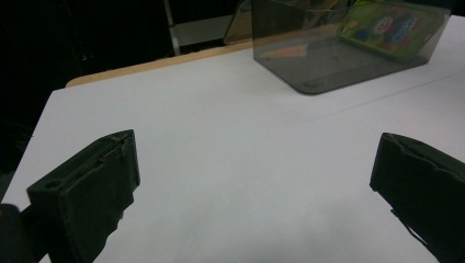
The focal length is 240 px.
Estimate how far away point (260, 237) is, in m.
0.16
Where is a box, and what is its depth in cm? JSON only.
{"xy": [331, 44], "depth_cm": 26.2}
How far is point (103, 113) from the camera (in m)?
0.31
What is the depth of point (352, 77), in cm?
30.4
